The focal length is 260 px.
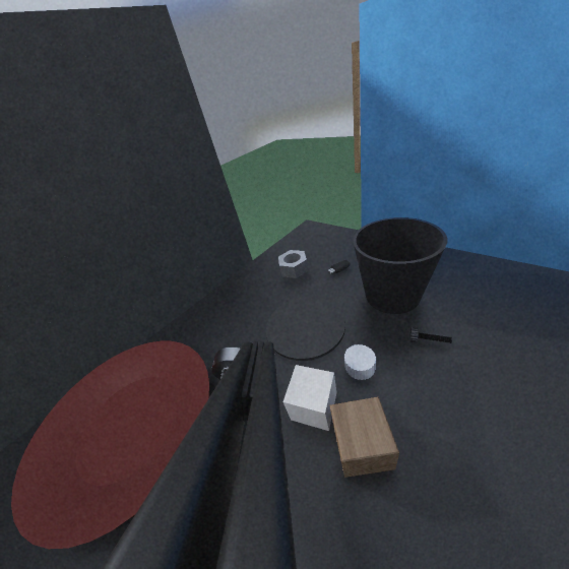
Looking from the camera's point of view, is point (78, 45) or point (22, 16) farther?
point (78, 45)

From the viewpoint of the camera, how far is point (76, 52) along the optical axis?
0.37m

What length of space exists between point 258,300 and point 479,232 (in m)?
0.48

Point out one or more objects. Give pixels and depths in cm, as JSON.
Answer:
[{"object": "bolt", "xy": [426, 336], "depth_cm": 23.9}, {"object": "cap", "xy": [360, 362], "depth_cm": 22.6}, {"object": "cube", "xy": [364, 437], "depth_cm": 16.4}, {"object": "cup", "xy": [397, 277], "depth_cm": 23.4}, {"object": "plug", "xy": [339, 266], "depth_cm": 34.6}, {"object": "nut", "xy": [296, 267], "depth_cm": 34.8}]

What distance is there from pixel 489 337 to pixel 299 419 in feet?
0.62

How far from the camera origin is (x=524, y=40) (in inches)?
13.56

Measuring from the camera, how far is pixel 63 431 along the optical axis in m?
0.24

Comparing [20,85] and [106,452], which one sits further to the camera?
[20,85]

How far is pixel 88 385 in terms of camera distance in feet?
0.88

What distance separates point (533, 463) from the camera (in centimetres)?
16.4

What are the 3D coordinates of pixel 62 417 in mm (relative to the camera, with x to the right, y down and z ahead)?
(-214, 128, 245)

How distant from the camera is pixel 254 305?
33.3 cm

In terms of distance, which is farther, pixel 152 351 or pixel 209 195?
pixel 209 195

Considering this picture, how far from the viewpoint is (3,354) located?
41.0 cm

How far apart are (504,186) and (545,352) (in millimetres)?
367

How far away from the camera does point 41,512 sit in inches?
7.33

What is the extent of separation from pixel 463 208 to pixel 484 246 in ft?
0.30

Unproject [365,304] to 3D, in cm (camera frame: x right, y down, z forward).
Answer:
(9.4, 2.3, 29.6)
